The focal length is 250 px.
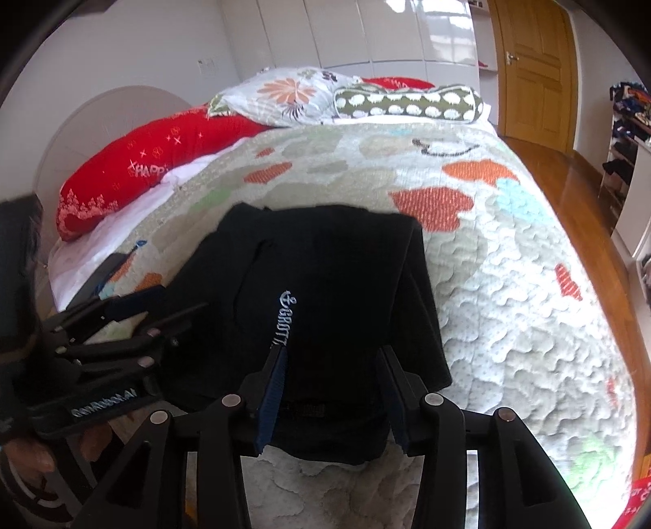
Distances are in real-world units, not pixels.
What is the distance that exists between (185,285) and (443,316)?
0.194m

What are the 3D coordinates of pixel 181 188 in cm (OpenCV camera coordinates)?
(-35.3, -24.4, 50.1)

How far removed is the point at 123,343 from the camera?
9.2 centimetres

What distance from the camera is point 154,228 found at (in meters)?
0.392

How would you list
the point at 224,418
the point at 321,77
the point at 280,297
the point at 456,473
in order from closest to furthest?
the point at 456,473 → the point at 224,418 → the point at 280,297 → the point at 321,77

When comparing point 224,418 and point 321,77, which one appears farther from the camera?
point 321,77

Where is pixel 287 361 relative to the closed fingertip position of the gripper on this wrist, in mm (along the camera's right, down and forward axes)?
(-22, 2, -2)

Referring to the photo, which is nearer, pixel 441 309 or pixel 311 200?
pixel 441 309

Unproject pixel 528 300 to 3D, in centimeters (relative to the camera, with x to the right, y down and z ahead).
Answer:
(15.7, 0.9, 15.0)

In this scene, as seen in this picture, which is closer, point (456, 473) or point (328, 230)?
point (456, 473)

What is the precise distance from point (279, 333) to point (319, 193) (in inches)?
9.00

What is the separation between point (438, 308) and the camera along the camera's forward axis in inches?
6.49

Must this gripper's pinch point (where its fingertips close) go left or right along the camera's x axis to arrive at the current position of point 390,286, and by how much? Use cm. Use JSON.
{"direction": "right", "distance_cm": 3.4}

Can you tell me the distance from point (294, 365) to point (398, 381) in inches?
2.33

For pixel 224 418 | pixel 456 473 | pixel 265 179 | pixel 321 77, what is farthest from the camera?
pixel 321 77

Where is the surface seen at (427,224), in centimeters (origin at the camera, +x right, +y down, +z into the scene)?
(9.7, -6.2, 22.4)

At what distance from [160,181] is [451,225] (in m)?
0.894

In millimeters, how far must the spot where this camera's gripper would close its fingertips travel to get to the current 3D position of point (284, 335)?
27

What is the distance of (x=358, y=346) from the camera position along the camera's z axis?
0.126 m

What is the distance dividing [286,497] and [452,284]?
0.183 m

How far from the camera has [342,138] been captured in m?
0.448

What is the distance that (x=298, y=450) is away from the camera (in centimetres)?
10.9

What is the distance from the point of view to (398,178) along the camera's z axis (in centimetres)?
29.3

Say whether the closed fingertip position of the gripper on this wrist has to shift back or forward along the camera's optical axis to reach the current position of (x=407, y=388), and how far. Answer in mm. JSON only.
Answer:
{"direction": "back", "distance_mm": 46}

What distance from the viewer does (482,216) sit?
0.715 ft

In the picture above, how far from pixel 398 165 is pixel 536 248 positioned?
0.716ft

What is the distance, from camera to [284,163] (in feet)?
1.406
